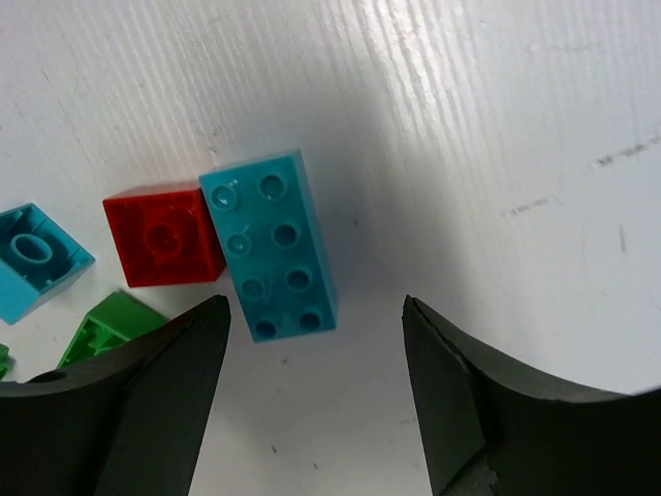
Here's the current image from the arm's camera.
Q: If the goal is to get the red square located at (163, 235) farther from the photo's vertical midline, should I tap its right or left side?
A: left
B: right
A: B
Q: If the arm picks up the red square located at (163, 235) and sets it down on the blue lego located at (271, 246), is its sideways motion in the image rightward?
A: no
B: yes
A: B
